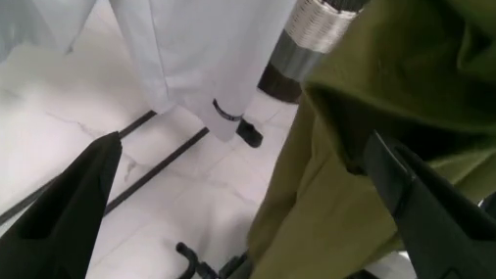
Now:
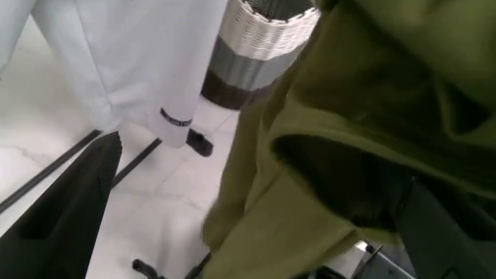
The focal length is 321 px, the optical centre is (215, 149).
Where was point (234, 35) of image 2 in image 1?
[298, 26]
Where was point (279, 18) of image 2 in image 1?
[349, 9]
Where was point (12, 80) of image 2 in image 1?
[76, 59]
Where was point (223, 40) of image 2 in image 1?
[286, 31]
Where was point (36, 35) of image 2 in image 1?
[101, 16]
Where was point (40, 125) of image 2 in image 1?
[99, 104]
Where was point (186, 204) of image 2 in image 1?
[231, 192]
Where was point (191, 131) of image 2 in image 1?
[242, 121]
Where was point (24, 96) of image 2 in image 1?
[86, 74]
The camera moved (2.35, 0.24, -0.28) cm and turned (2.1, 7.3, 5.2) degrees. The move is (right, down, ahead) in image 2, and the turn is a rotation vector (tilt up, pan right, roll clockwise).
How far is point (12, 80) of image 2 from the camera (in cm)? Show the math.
Same point in image 1: (76, 59)
Lens distortion: small
With the camera's turn undone = (76, 59) rotated by (-2.1, -7.3, -5.2) degrees = (18, 81)
Parallax in x = 18 − 12 = 6 px, too small to triangulate
Estimated depth ≈ 92.5 cm
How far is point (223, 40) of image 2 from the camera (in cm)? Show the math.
Same point in image 1: (286, 31)
Lens distortion: small
With the camera's turn undone = (286, 31) rotated by (-2.1, -7.3, -5.2) degrees = (233, 42)
Parallax in x = 233 − 223 = 10 px
Pixels from centre = 233 − 215 = 18 px
Depth = (focal length × move right − pixels from centre × move ahead) ÷ parallax = (321 × 2.35 − 18 × (-0.28)) ÷ 10 = (754.35 − (-5.04)) ÷ 10 = 759.39 ÷ 10 = 75.9 cm
